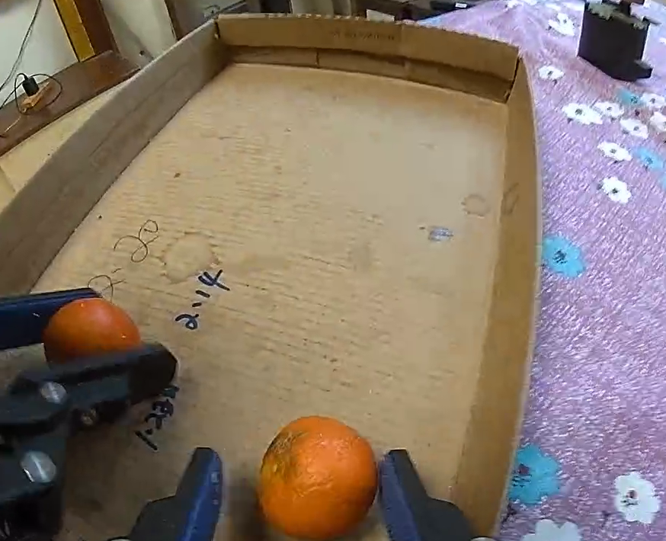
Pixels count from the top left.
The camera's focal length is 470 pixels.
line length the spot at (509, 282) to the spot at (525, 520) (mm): 84
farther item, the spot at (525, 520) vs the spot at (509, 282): spot at (509, 282)
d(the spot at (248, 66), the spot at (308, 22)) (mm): 53
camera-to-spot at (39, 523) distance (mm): 68
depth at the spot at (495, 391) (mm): 137
